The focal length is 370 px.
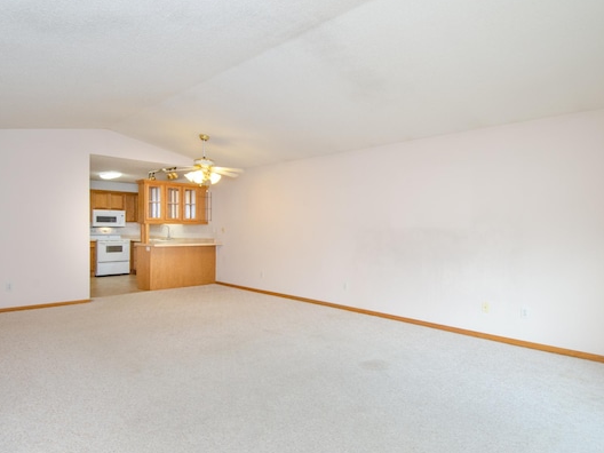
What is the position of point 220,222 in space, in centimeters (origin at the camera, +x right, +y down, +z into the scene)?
(-177, -9, 813)

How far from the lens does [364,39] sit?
2.96 metres

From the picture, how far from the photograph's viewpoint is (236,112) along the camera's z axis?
4.76m

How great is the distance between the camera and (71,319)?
498cm

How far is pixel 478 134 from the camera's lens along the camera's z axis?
4.38 m

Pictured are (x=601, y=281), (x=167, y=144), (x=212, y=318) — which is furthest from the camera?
(x=167, y=144)

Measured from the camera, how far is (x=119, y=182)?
9.70 m

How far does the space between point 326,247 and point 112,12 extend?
4293 mm

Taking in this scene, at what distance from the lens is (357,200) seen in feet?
18.4

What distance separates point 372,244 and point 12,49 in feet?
14.4

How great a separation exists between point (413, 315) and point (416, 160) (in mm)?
2038

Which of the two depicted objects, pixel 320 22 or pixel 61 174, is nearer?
pixel 320 22

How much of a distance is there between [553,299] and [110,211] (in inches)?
357

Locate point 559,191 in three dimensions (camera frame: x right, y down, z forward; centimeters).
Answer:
(264, -36, 383)

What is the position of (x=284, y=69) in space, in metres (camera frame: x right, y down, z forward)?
(-0.17, -1.52, 3.62)

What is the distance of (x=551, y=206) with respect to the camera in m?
3.88

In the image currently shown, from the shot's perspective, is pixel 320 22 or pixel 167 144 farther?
pixel 167 144

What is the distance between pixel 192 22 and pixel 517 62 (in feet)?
8.36

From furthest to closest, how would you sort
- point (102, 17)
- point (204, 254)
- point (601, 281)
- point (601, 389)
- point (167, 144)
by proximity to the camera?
1. point (204, 254)
2. point (167, 144)
3. point (601, 281)
4. point (601, 389)
5. point (102, 17)

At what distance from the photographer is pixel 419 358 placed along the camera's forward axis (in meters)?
3.61

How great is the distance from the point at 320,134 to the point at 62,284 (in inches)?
182

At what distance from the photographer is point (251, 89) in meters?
4.11

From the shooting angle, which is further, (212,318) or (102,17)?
(212,318)
